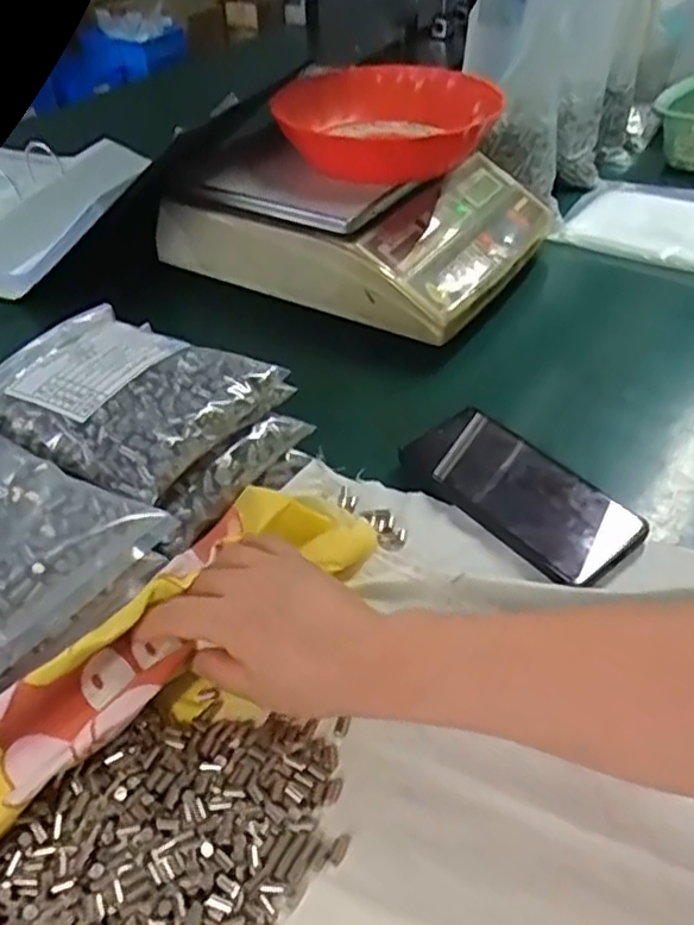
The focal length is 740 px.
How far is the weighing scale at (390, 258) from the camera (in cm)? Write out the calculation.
Opposite edges: (178, 169), (521, 271)
Real span ≈ 36.4 cm
Span in the image = √((521 − 178)² + (271 − 169)²) = 358 px
Depth = focal length × real span / span in the image = 740 × 36.4 / 358 = 75.2 cm
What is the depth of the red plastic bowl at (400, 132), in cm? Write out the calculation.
Opposite edges: (269, 107), (503, 107)
Real span ≈ 22.1 cm
Span in the image = 503 − 269 = 234 px
Depth = focal length × real span / span in the image = 740 × 22.1 / 234 = 69.9 cm
